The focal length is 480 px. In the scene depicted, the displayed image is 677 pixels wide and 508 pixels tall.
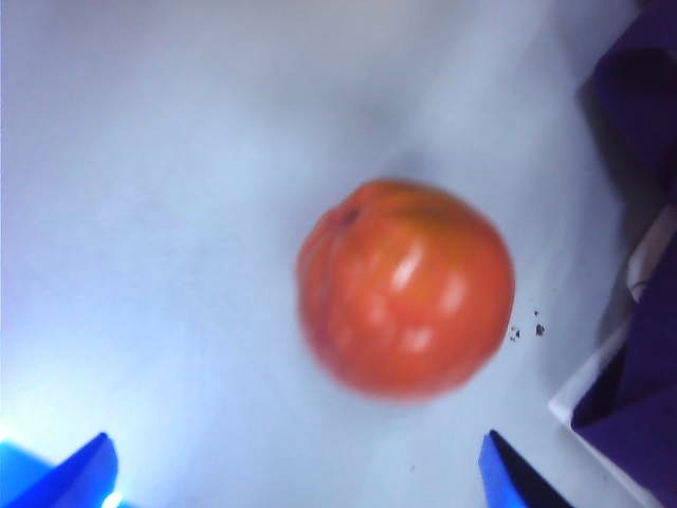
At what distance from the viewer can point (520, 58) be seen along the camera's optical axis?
222mm

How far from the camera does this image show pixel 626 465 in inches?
7.62

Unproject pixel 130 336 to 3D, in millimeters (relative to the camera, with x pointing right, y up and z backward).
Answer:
(-92, -36, -207)

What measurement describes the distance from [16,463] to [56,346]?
5.2cm

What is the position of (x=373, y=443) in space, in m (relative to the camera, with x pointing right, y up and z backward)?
(0.013, -0.085, -0.215)

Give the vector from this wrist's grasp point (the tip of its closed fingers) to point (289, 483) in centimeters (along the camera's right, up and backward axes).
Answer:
(-1.5, -6.4, -11.6)

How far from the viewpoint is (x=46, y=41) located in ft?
0.674

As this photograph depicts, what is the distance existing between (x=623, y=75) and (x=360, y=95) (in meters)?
0.111

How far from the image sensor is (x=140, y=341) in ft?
0.679

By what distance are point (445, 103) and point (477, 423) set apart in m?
0.146

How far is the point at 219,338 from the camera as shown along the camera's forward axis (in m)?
0.210

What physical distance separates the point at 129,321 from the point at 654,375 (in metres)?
0.215

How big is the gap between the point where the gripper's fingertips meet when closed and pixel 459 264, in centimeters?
7.3

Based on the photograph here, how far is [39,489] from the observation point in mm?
77

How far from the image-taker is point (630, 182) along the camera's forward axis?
22.6cm

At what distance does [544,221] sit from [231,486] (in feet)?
0.600

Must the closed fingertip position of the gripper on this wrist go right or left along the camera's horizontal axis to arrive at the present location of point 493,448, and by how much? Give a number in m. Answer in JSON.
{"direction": "right", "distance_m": 0.037}

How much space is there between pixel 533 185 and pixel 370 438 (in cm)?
13.7

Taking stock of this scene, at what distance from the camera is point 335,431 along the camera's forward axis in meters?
0.214

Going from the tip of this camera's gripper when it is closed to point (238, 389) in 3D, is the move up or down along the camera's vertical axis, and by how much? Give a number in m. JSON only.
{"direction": "down", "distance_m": 0.023}

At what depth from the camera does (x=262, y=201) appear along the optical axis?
0.212 metres

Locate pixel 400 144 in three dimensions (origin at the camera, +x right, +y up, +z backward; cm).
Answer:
(2.5, 4.9, -21.7)
